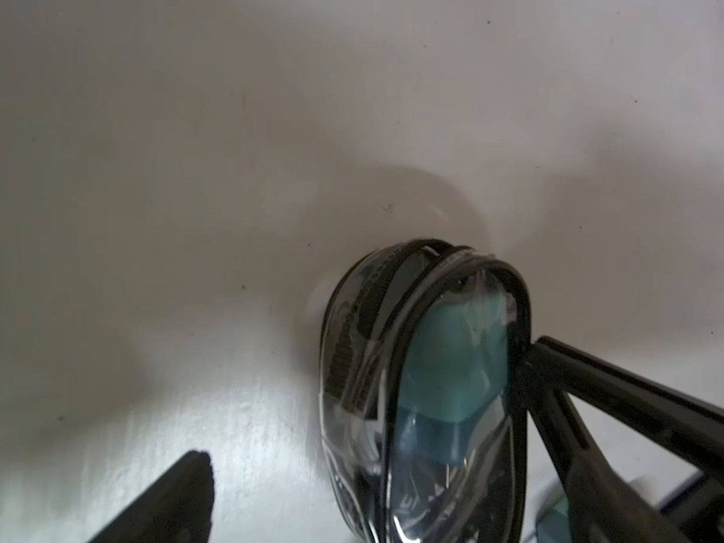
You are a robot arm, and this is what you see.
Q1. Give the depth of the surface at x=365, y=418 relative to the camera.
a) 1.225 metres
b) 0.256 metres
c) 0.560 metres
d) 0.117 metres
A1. d

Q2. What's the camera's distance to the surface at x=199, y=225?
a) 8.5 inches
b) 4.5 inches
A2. b

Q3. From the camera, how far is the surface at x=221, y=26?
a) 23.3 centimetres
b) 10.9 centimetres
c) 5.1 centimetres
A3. b

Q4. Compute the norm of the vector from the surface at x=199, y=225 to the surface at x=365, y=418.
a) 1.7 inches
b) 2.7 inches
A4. b

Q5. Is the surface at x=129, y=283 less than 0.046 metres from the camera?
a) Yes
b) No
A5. b

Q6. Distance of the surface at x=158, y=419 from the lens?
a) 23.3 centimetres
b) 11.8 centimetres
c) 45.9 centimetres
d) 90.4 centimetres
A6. b

